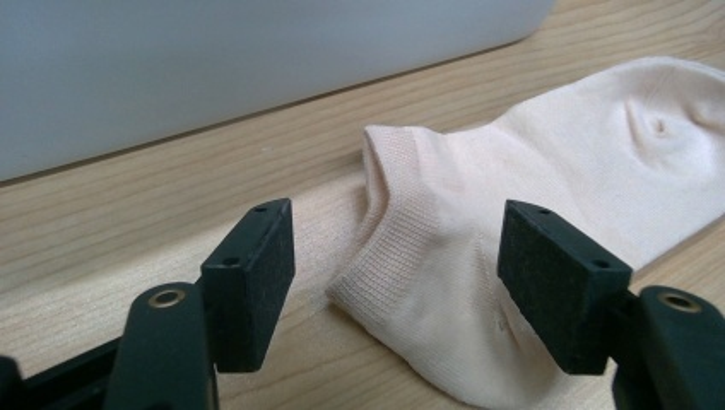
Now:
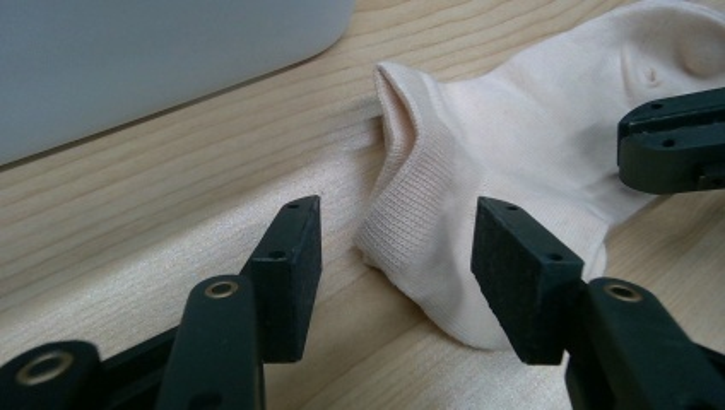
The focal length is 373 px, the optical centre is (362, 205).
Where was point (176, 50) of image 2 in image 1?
[468, 18]
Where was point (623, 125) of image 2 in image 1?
moved
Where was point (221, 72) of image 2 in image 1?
[474, 40]
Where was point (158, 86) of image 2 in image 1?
[443, 43]
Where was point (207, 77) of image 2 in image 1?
[466, 43]
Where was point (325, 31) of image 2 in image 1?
[535, 20]
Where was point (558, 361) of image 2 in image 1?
on the gripper
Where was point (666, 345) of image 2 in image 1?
on the gripper
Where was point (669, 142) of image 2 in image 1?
moved
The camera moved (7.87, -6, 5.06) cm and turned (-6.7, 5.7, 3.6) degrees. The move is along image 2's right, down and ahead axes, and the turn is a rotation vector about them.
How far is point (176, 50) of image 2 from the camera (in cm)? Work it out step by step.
Match in image 1: (468, 18)
Lens distortion: small
Corrected for the turn = (468, 18) rotated by (6.7, -5.7, -3.6) degrees = (421, -41)
Shift in x = 421 − 176 = 245 px
Pixels from centre = 421 − 362 = 59 px
Depth = (focal length × move right − pixels from centre × move ahead) ÷ shift = (373 × 7.87 − 59 × 5.06) ÷ 245 = (2935.51 − 298.54) ÷ 245 = 2636.97 ÷ 245 = 10.8 cm
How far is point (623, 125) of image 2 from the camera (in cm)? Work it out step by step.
Match in image 1: it moved, so can't triangulate
Estimated depth ≈ 12.4 cm
